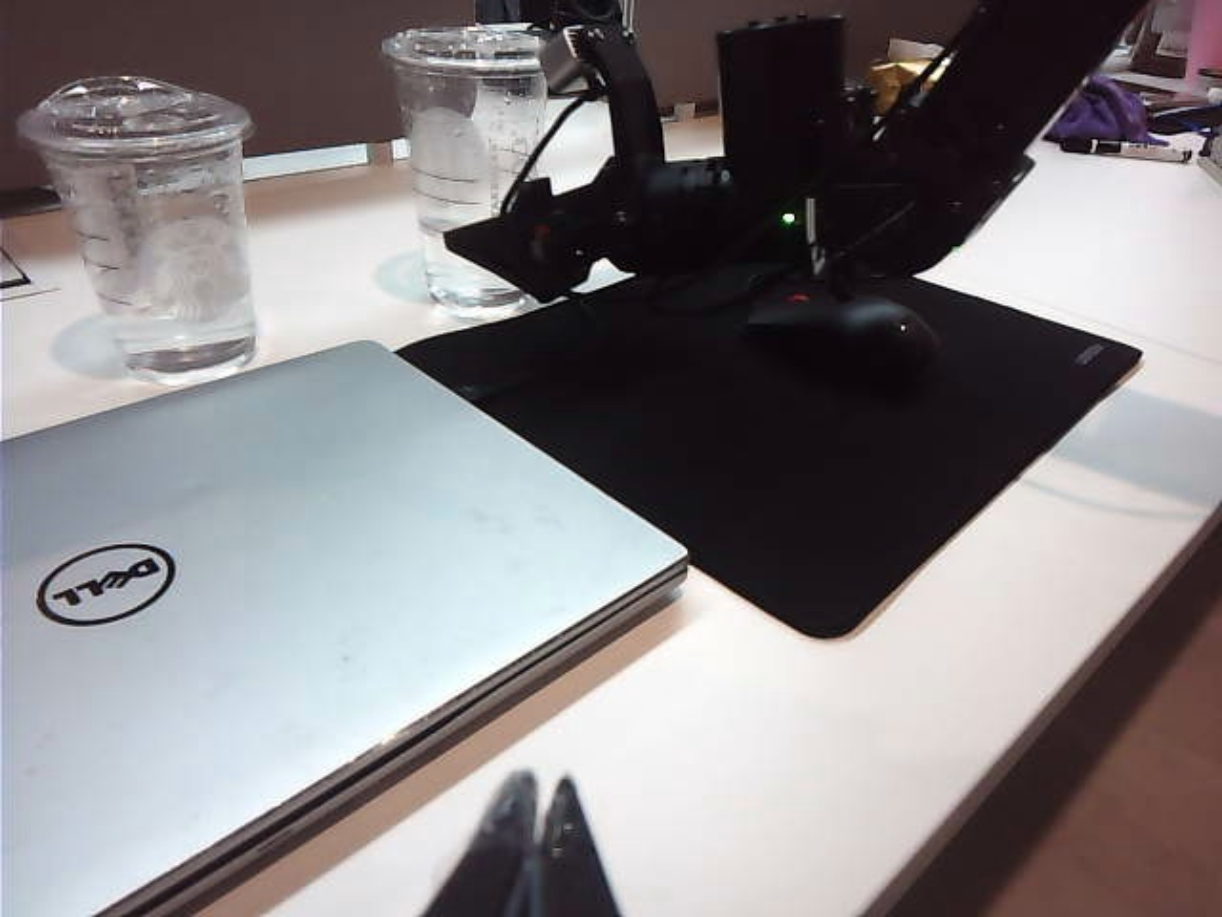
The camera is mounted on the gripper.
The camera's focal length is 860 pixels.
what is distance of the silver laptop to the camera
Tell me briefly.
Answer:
Estimated at 28.0 cm.
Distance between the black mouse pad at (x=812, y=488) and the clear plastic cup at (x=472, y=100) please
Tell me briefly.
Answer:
Best guess: 26.7 cm.
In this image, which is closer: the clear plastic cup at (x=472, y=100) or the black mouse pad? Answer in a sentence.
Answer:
The black mouse pad is nearer.
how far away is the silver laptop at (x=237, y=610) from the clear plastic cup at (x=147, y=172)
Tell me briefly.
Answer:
Looks like 21.6 cm.
